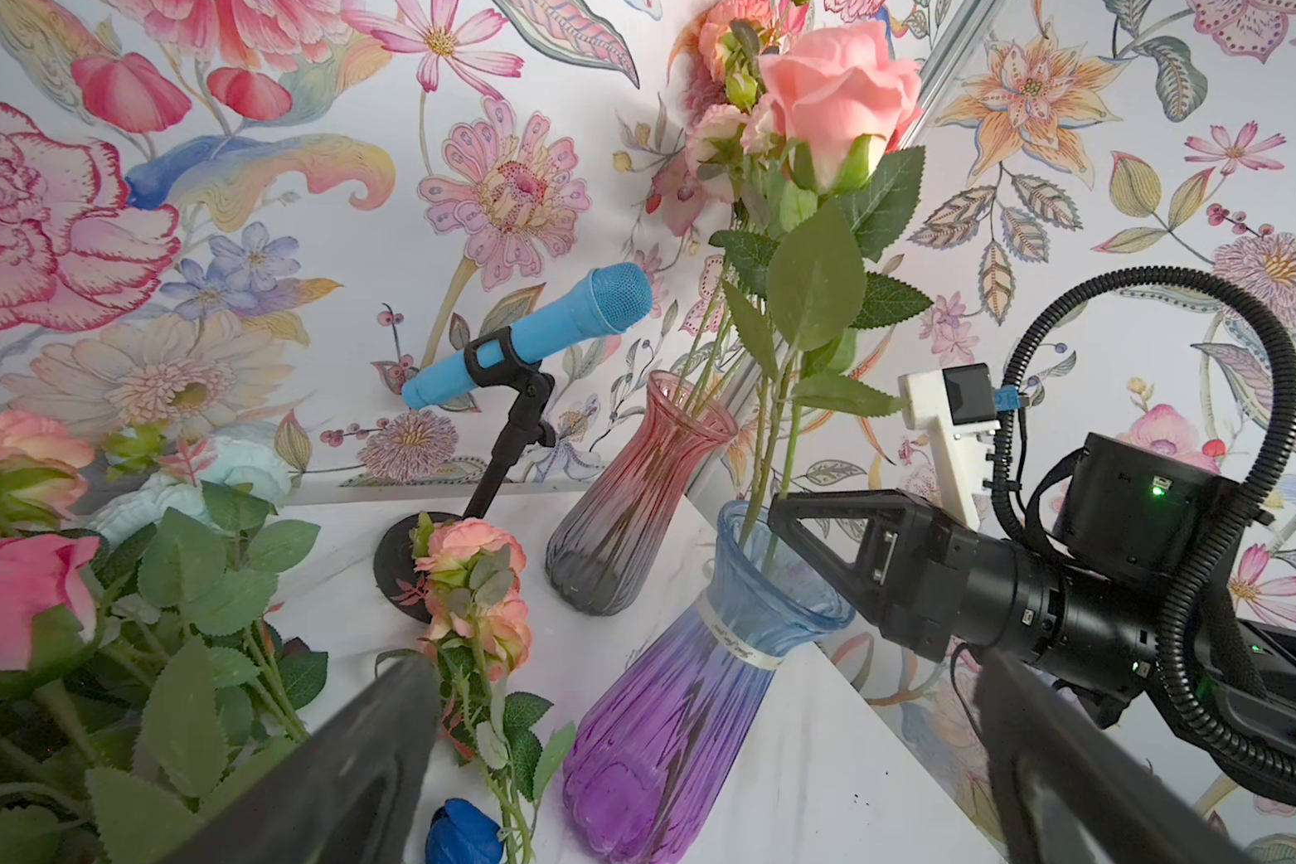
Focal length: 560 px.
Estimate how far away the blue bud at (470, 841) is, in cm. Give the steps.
Physical size ≈ 3.8 cm
Edges: (426, 841), (500, 841)
Size in the image = 500 − 426 = 74 px
Distance from the camera = focal length × physical size ÷ size in the image = 560 × 3.8 ÷ 74 = 28.8 cm
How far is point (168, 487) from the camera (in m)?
0.330
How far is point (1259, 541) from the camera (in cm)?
56.5
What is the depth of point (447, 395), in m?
0.465
